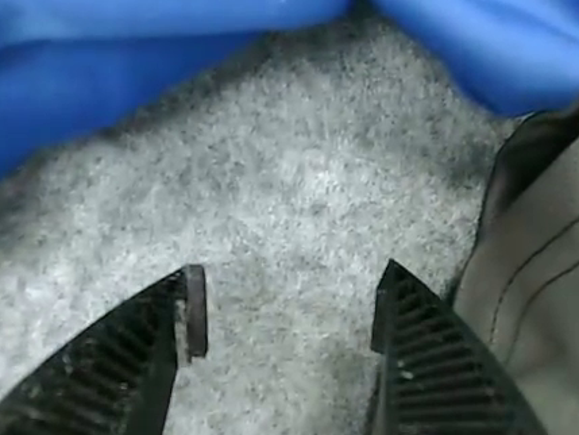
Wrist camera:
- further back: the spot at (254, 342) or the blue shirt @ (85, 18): the spot at (254, 342)
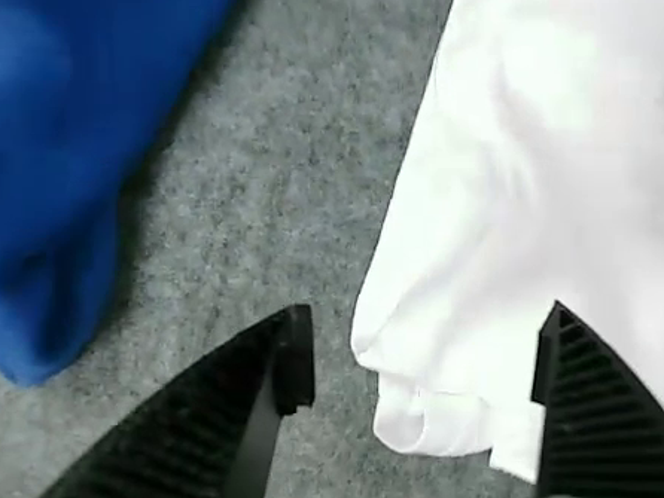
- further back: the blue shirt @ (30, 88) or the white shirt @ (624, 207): the white shirt
